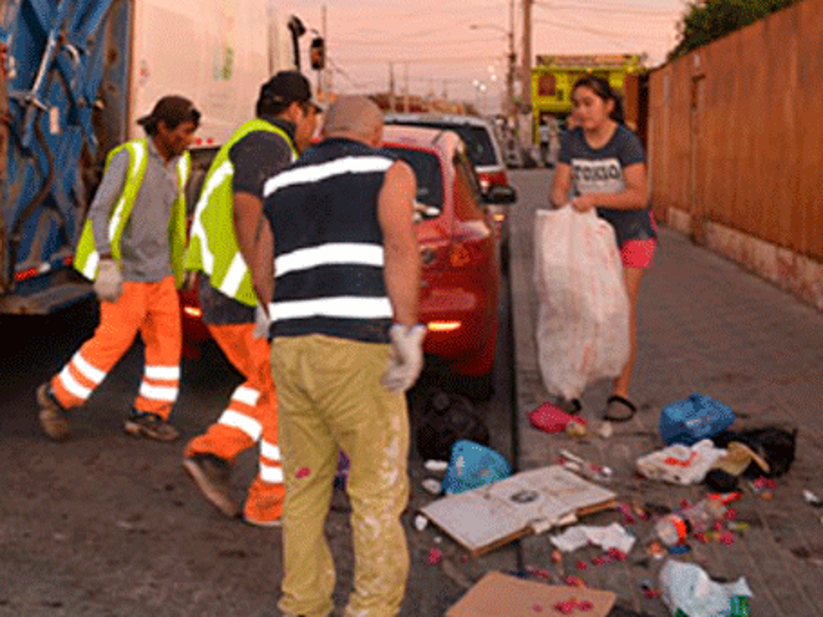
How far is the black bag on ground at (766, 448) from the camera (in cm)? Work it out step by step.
Edges: (713, 440), (796, 452)
Physical size ≈ 36.1 cm
Apparent size = √((796 - 713)² + (452 - 440)²) = 84 px
Focal length ≈ 1250 px
Distance = focal length × physical size / apparent size = 1250 × 36.1 / 84 = 537.2 cm
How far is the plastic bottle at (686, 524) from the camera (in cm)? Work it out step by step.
Edges: (655, 539), (725, 504)
Physical size ≈ 30.0 cm
Apparent size = √((725 - 655)² + (539 - 504)²) = 78 px
Distance = focal length × physical size / apparent size = 1250 × 30.0 / 78 = 480.8 cm
